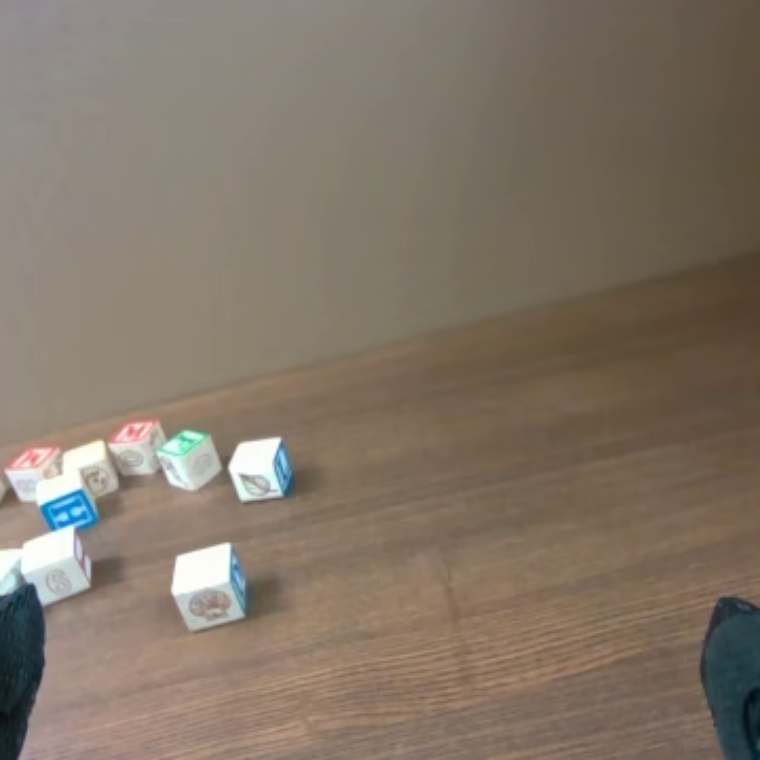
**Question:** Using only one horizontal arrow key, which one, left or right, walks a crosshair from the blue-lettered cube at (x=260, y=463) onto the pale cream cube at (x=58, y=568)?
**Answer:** left

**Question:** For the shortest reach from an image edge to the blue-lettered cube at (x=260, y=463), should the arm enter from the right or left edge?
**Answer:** left

